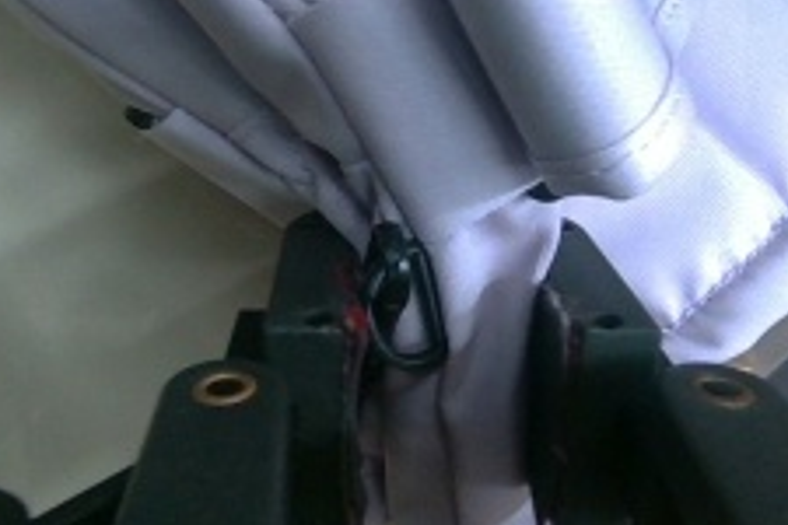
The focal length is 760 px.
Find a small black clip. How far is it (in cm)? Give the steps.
Location: (397, 264)
Edge pixels: (383, 224), (416, 368)
Apparent size = √((416 − 383)² + (368 − 224)²) = 148 px
Actual size ≈ 1.6 cm
Distance from the camera = focal length × actual size ÷ apparent size = 760 × 1.6 ÷ 148 = 8.2 cm
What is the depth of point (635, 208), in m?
0.103
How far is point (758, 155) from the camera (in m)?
0.107
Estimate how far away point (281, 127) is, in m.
0.093
